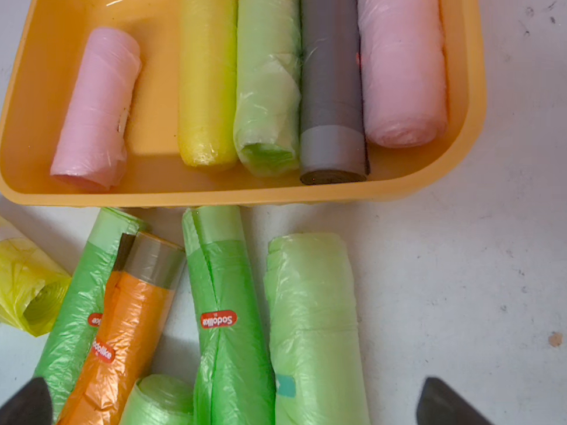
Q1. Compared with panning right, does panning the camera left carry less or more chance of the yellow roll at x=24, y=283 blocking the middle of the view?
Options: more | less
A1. more

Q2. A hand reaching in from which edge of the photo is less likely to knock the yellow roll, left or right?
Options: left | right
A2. right

